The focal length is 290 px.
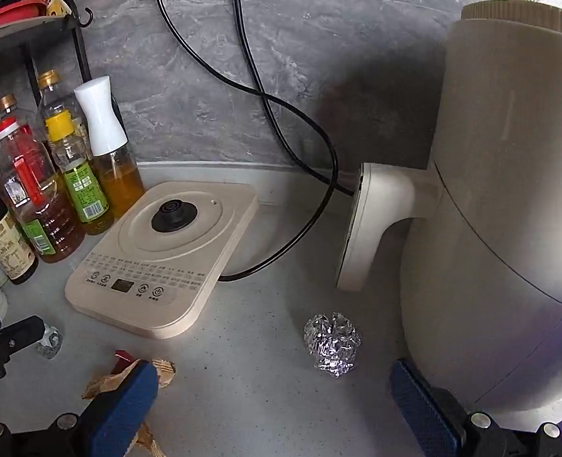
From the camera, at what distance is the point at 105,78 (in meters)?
0.28

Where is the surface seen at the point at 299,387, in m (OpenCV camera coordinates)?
(0.015, 0.117, 0.195)

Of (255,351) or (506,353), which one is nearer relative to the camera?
(506,353)

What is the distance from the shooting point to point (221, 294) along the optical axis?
0.883ft

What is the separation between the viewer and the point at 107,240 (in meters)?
0.31

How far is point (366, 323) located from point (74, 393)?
273 mm

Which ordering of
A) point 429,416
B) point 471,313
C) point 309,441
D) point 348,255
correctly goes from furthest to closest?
point 348,255 → point 309,441 → point 471,313 → point 429,416

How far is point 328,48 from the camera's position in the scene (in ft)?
0.85

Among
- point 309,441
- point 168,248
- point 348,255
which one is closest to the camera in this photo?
point 309,441

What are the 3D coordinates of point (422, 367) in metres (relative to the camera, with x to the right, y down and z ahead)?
(0.106, 0.098, 0.180)

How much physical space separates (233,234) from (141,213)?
5.55 inches

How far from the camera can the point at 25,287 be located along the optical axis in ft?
0.95

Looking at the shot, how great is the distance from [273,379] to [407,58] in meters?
0.32

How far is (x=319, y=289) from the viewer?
27.0cm

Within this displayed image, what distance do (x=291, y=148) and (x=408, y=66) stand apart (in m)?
0.17

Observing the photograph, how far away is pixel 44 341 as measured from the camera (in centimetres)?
20.4

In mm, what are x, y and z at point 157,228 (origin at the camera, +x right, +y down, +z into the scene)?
(-139, -3, 312)

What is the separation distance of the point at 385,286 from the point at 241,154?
0.775 ft

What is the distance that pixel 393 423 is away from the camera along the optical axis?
165mm

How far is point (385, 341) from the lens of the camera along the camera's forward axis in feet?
0.72

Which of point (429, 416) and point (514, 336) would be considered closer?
point (429, 416)

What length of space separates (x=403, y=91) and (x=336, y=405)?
0.976 ft

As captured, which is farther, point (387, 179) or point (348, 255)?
point (348, 255)
